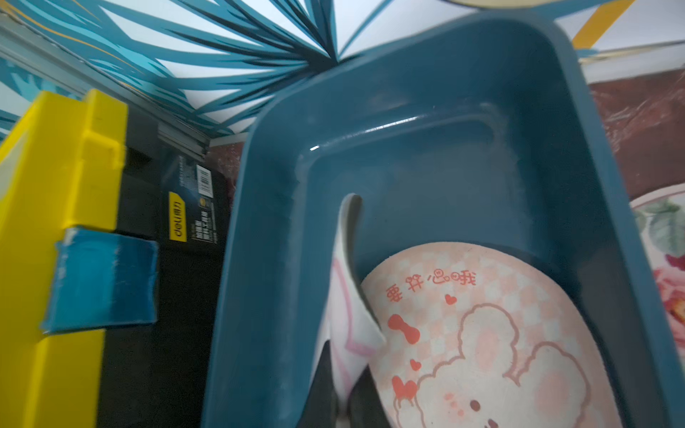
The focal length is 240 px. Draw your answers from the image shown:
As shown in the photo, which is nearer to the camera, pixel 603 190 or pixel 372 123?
pixel 603 190

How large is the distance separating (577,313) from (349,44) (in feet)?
0.822

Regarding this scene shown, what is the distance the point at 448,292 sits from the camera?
18.0 cm

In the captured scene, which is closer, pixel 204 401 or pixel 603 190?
pixel 603 190

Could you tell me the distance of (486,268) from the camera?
173 millimetres

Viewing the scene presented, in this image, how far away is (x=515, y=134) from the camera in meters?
0.185

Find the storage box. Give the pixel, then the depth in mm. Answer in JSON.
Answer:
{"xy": [407, 93], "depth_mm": 208}

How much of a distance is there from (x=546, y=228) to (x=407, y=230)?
0.095 m

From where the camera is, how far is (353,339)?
0.087 meters

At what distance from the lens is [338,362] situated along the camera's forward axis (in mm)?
79

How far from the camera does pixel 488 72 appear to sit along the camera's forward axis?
0.179 meters

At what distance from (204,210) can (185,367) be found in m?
0.158

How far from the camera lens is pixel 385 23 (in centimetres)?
19.9

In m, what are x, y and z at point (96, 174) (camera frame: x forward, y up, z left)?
(0.194, 0.029, 0.199)

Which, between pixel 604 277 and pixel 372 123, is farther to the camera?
pixel 372 123

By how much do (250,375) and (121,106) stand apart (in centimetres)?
26.6

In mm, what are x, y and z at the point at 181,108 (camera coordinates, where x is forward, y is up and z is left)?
(359, 146, 239)

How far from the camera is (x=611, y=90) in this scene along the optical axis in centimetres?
17.6
